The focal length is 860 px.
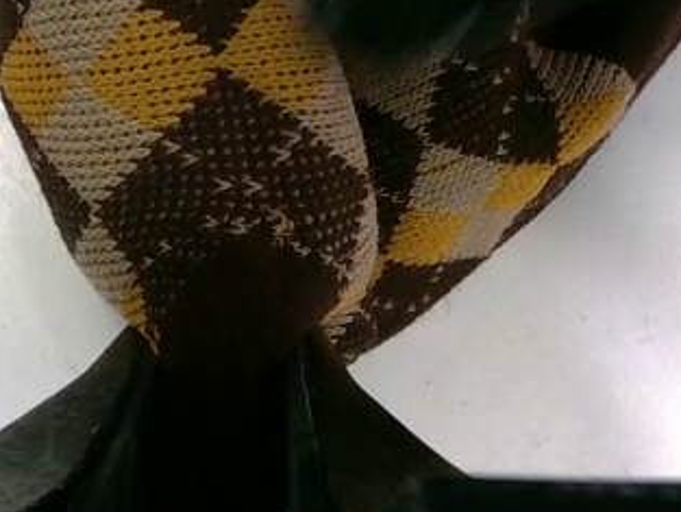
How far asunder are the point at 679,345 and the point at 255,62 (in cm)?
11.8

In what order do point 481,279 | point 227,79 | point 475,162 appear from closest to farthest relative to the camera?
point 227,79 → point 475,162 → point 481,279

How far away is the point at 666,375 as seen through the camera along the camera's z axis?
0.18 metres

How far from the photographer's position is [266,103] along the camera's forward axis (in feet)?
0.36

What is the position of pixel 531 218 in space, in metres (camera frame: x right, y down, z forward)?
(0.036, -0.007, 0.164)

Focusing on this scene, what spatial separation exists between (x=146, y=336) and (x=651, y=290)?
0.11 meters

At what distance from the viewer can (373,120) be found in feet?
0.46

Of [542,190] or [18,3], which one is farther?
[542,190]

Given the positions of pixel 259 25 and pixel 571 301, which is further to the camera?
pixel 571 301

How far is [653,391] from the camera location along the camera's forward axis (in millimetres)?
184

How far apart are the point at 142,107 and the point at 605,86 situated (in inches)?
3.32

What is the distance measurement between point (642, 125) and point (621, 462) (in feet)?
0.23

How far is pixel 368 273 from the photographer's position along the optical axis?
0.13m

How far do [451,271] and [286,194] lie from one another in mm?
53

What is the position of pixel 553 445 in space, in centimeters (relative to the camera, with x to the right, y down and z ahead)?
(4.3, 3.8, 18.1)

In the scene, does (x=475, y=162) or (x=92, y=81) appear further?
(x=475, y=162)

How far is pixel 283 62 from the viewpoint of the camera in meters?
0.11

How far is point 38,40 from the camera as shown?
0.11 metres

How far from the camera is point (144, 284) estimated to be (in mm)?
117

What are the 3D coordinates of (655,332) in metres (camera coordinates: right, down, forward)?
(0.064, 0.015, 0.182)

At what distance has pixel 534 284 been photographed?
174mm

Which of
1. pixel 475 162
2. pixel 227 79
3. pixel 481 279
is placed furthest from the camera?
pixel 481 279
